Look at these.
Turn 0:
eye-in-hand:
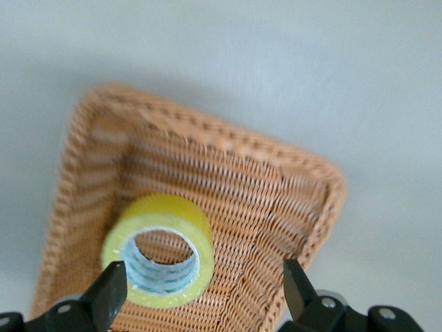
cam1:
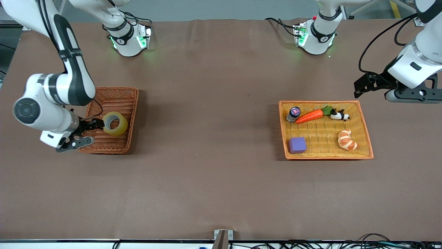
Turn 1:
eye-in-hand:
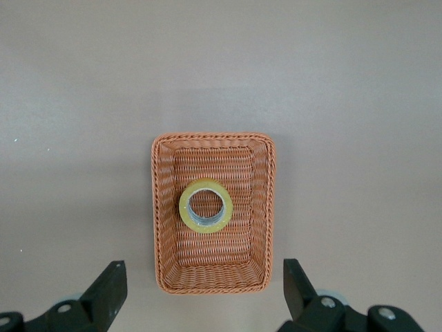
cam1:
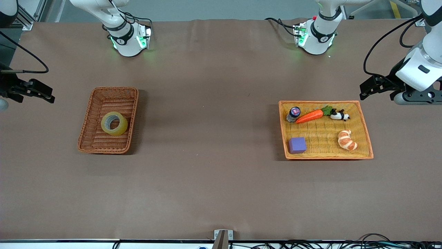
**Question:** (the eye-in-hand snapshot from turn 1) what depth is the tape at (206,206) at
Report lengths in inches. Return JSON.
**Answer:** {"result_in": 23}

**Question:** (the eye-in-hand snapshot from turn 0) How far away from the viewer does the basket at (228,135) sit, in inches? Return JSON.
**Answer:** {"result_in": 9}

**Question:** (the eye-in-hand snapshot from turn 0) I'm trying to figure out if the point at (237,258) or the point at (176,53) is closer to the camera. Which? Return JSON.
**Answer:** {"result": "point at (176,53)"}

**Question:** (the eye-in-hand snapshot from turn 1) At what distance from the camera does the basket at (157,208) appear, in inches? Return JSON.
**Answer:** {"result_in": 21}

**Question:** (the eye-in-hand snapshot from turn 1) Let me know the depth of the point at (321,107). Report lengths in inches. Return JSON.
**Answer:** {"result_in": 23}

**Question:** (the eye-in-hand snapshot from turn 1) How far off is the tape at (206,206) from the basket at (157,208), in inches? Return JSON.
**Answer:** {"result_in": 4}

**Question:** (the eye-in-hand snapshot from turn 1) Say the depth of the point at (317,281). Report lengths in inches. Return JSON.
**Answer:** {"result_in": 25}

